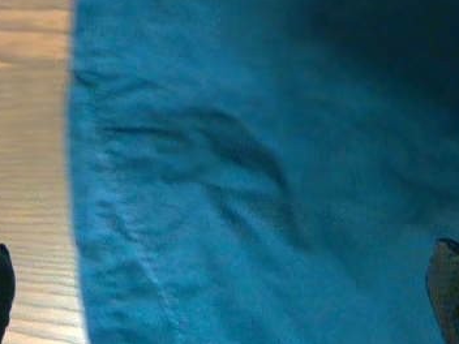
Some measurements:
**Question:** how much to nudge the hand left or right for the navy garment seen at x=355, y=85
Give it in cm. Count right as positive.
**Answer:** 6.9

**Question:** What is the depth gap between the gripper fingertips and the navy garment, along the approach direction only in cm?
**Answer:** 13.1

